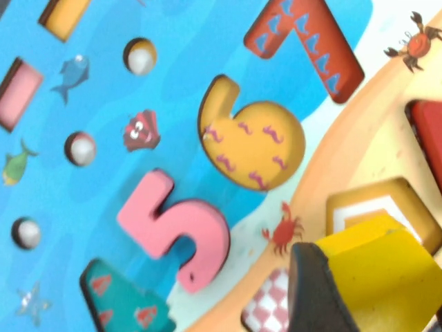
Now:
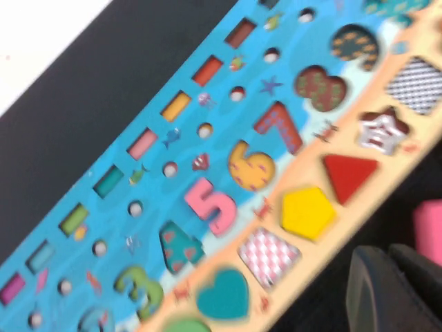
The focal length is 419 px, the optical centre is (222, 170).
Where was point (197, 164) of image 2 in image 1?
[135, 135]
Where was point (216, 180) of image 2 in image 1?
[179, 170]
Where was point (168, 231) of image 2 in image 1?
[97, 274]
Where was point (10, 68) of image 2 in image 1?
out of view
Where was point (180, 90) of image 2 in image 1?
out of view
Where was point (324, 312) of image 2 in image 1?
out of view
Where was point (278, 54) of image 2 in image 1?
out of view
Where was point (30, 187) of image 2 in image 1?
out of view
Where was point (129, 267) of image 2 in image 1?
out of view
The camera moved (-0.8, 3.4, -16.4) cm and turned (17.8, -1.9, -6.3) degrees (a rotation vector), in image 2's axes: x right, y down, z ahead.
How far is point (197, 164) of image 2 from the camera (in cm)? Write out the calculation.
Match in image 1: (135, 135)
Lens distortion: small
With the camera's turn undone = (135, 135) rotated by (-17.8, 1.9, 6.3) degrees = (145, 258)
Disparity in y = 258 - 164 = 94 px
Pixels from centre = 258 - 170 = 88 px
Depth = (focal length * move down - pixels from centre * move ahead) / disparity = (419 * 3.4 - 88 * (-16.4)) / 94 = (1424.6 - (-1443.2)) / 94 = 2867.8 / 94 = 30.5 cm
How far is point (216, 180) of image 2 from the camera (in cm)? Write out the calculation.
Match in image 1: (179, 170)
Lens distortion: small
With the camera's turn undone = (179, 170) rotated by (-17.8, 1.9, 6.3) degrees = (184, 300)
Disparity in y = 300 - 180 = 120 px
Pixels from centre = 300 - 170 = 130 px
Depth = (focal length * move down - pixels from centre * move ahead) / disparity = (419 * 3.4 - 130 * (-16.4)) / 120 = (1424.6 - (-2132)) / 120 = 3556.6 / 120 = 29.6 cm
